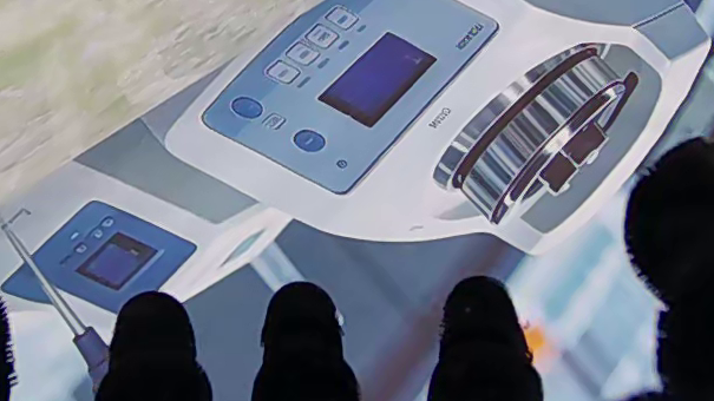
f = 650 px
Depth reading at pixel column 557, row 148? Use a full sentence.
The picture puts pixel column 557, row 148 at a depth of 77.1 centimetres.
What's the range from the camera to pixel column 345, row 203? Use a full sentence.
Pixel column 345, row 203 has a depth from the camera of 64.0 centimetres.
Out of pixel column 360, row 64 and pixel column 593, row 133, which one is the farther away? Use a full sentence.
Looking at pixel column 360, row 64 and pixel column 593, row 133, the one further back is pixel column 593, row 133.
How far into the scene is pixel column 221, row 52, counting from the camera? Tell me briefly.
The scene depth at pixel column 221, row 52 is 54.8 centimetres.
